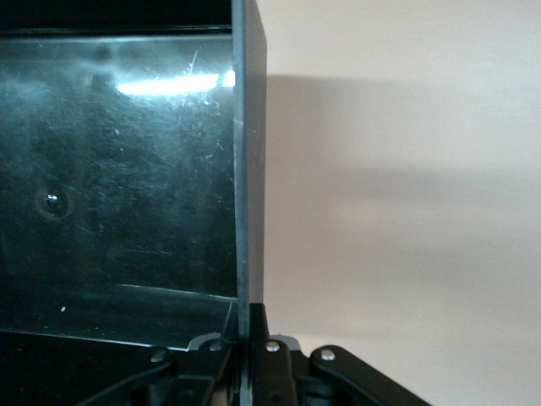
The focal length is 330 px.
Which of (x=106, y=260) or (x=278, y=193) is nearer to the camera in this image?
(x=106, y=260)

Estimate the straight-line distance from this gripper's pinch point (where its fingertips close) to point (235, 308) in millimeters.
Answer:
18

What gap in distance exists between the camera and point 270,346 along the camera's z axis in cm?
11.8

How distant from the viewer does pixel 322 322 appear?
1.170 ft

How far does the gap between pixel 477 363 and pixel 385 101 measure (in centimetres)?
30.5

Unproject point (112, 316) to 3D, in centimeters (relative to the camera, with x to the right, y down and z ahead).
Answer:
(-11.7, 8.2, 23.8)

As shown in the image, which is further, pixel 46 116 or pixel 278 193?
pixel 278 193

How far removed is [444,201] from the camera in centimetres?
31.5

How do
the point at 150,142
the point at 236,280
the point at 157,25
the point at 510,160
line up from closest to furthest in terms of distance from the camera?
the point at 157,25 → the point at 150,142 → the point at 236,280 → the point at 510,160

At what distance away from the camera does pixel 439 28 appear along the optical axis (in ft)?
0.909

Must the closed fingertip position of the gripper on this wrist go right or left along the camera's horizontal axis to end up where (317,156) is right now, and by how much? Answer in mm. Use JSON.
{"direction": "right", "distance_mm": 53}

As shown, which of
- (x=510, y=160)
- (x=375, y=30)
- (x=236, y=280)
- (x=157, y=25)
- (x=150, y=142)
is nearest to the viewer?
(x=157, y=25)

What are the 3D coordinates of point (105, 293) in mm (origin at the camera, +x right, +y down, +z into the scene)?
(-125, 66, 243)

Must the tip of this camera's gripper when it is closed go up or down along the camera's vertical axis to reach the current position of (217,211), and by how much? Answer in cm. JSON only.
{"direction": "up", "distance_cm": 5.5}

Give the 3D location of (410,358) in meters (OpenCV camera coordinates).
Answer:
(0.154, 0.172, 0.363)

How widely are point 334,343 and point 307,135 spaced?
229 mm

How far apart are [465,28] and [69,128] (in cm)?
32.0

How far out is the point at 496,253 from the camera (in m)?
0.326

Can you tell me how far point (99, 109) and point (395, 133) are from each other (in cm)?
24.3

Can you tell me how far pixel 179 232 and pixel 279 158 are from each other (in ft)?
0.423

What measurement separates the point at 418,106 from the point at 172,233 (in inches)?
9.37

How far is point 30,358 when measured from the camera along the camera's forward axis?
0.717ft

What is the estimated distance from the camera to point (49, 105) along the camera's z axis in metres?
0.210

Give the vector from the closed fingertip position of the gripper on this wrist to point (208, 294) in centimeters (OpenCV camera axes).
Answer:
(-3.6, 0.6, 7.3)

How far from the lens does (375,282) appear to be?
341 millimetres

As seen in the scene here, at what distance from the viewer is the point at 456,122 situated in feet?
0.971
